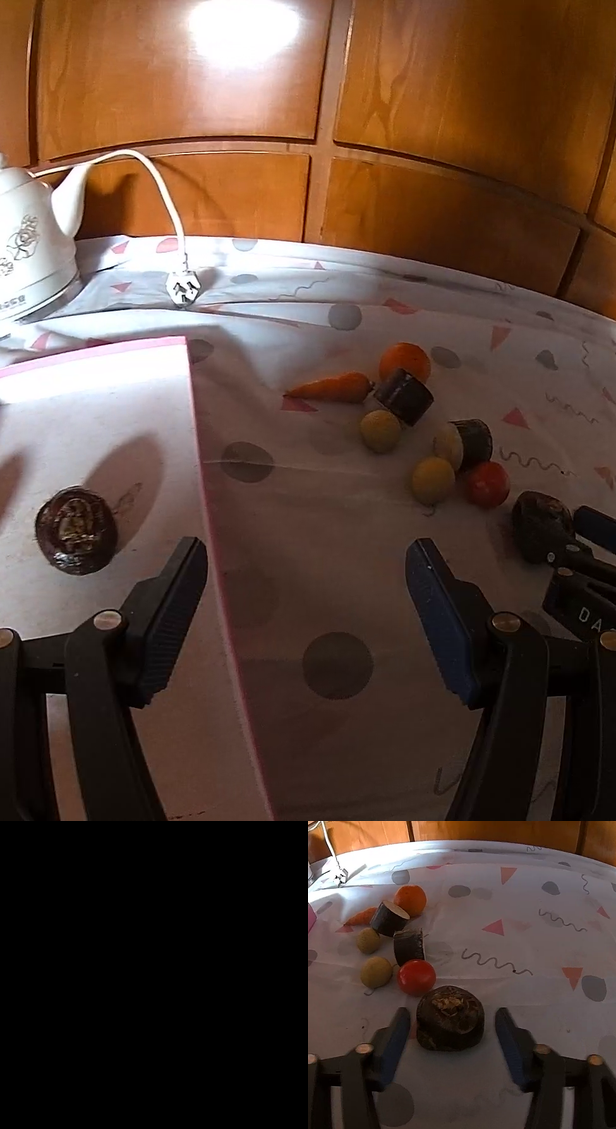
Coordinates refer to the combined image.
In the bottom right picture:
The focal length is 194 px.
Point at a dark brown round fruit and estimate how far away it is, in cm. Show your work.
Position in the image: (451, 1018)
Opposite edges: (416, 1019), (484, 1018)
Apparent span = √((484 − 416)² + (1019 − 1018)²) = 68 px
Physical span ≈ 4.4 cm
Depth = focal length × physical span ÷ apparent span = 194 × 4.4 ÷ 68 = 12.6 cm
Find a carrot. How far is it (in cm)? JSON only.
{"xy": [361, 916], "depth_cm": 21.3}
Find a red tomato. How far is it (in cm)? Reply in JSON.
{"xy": [416, 977], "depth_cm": 14.2}
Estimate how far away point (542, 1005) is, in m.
0.14
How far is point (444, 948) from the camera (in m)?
0.19
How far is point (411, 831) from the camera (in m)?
0.37
